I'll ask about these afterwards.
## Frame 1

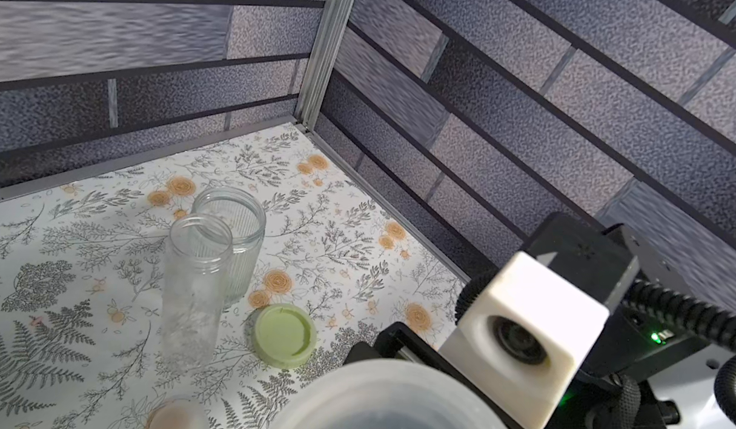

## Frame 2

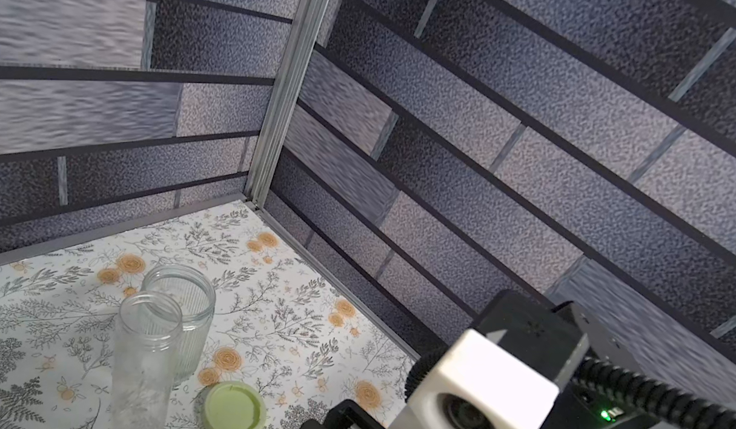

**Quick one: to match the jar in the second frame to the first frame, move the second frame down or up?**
up

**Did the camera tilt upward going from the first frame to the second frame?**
yes

